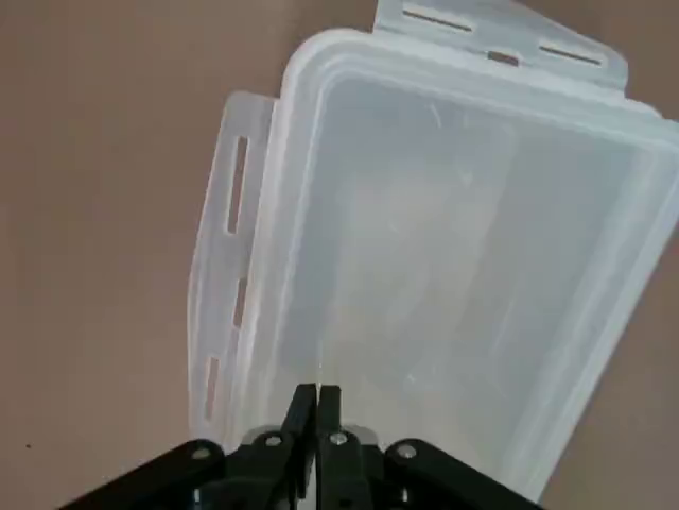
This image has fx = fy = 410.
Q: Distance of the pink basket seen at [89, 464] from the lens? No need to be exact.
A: not found
Q: i need the depth for the lid seen at [457, 266]
No need to be exact.
A: about 11 inches
Q: Of the surface at [566, 385] and the surface at [40, 153], which one is farther from the camera?
A: the surface at [566, 385]
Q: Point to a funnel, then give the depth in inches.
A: no funnel visible
